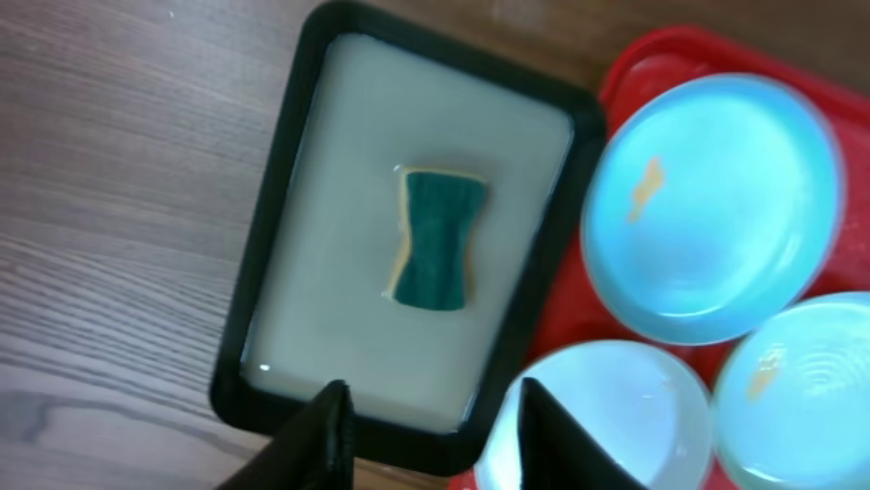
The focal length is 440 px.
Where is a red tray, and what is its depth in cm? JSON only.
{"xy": [677, 55], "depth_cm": 28.8}
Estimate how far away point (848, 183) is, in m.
0.32
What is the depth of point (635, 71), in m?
0.29
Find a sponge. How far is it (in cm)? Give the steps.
Location: (442, 196)
Endpoints: (429, 309), (445, 171)
Size in pixels = sqrt((445 - 429)^2 + (309 - 171)^2) = 139 px
Physical size: about 8.7 cm
Depth = focal length * physical size / size in pixels = 440 * 8.7 / 139 = 27.5 cm
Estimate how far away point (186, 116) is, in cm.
27.8
